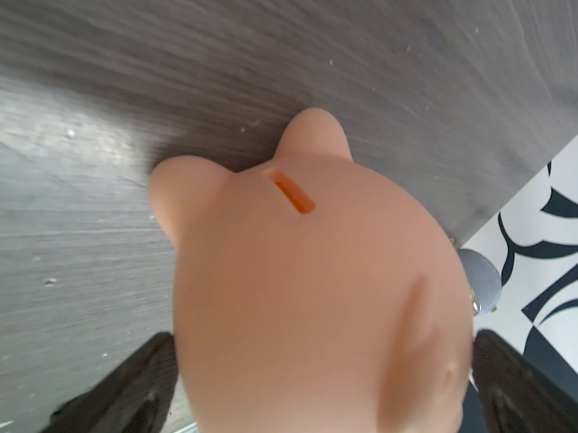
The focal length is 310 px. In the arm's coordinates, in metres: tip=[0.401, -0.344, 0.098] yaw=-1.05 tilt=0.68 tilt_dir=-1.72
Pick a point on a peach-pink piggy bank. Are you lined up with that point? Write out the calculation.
Peach-pink piggy bank: at (323, 312)
Where the gripper would land if lowered straight down: (225, 176)
Gap right in the image ~ 0.002 m
Gap up in the image ~ 0.028 m (measured parallel to the ground, though from here the point appears below the landing spot)
Image right, in the arm's axes = (cos(yaw), sin(yaw)) = (cos(-1.05), sin(-1.05)) = (0.498, -0.867)
Image up, in the arm's axes = (-sin(yaw), cos(yaw)) = (0.867, 0.498)
Move = gap right * image right + gap up * image up = 0.002 * (0.498, -0.867) + 0.028 * (0.867, 0.498) = (0.025, 0.012) m
Goal = tip + move = (0.401, -0.344) + (0.025, 0.012) = (0.426, -0.332) m
Distance to move = sqrt(0.025**2 + 0.012**2) = 0.028 m
Lined up (within 0.02 m)? 0.028 >= 0.02, so no
